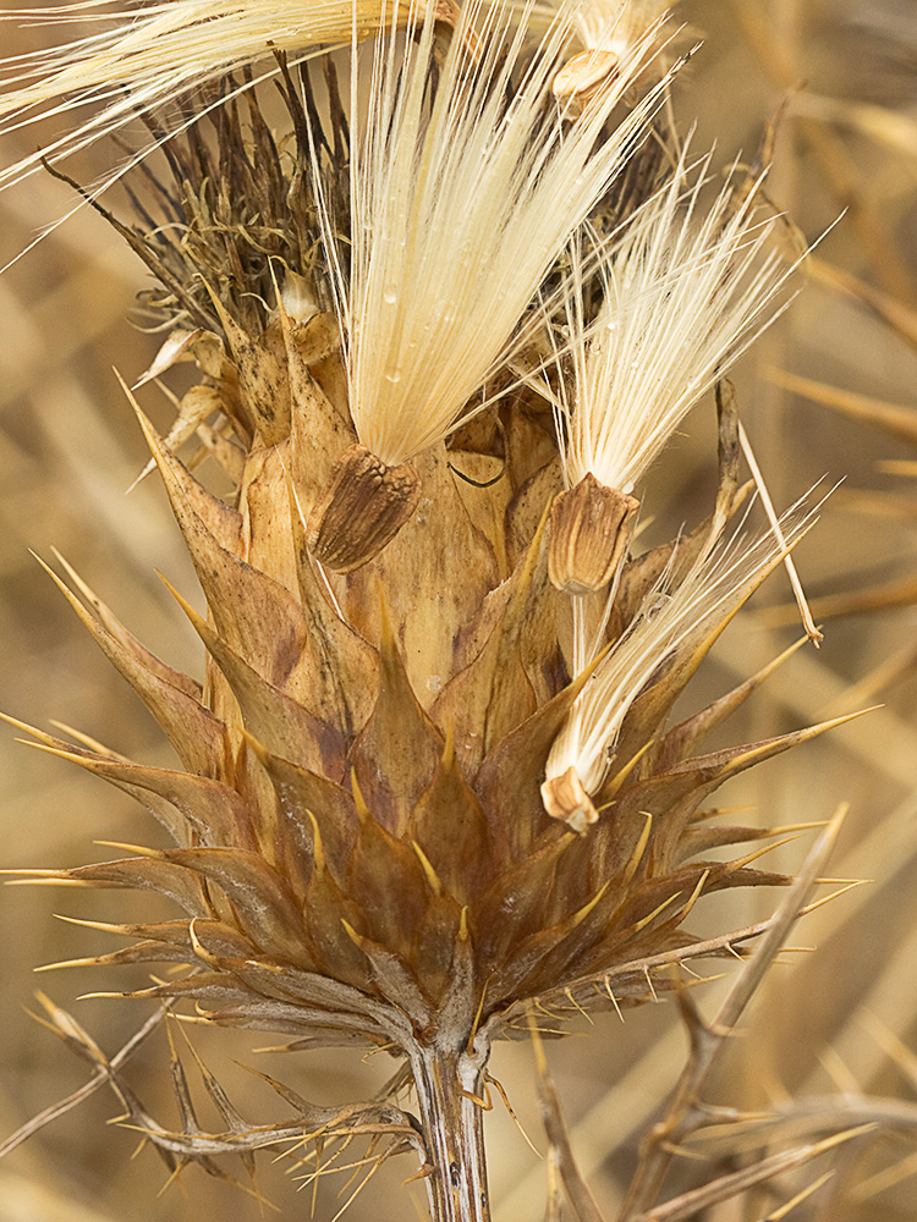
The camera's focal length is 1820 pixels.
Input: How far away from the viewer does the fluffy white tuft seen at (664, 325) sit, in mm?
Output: 111
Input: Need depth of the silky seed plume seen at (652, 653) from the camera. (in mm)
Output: 109
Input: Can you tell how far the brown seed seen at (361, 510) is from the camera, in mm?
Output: 104
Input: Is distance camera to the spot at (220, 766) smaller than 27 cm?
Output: yes
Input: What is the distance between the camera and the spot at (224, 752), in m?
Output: 0.113
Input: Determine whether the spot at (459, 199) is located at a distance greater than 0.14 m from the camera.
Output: no
